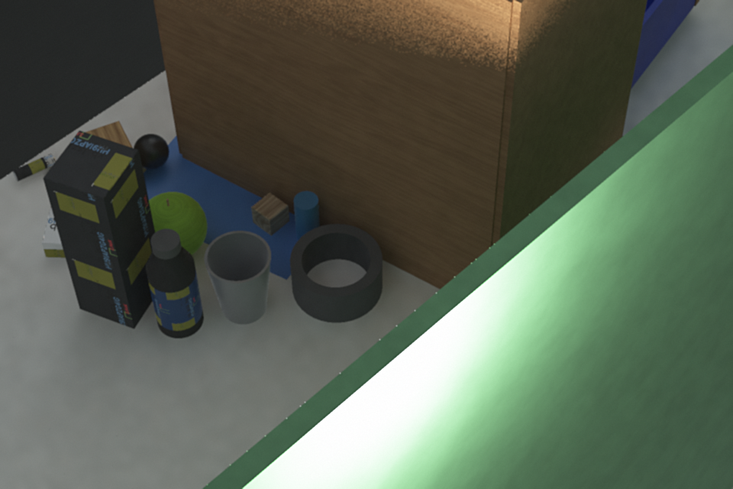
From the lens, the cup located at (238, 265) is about 5.3 feet away.
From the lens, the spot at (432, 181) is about 4.9 feet away.
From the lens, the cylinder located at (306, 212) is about 5.4 feet away.
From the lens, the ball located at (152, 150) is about 5.6 feet away.
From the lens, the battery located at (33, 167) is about 5.7 feet away.
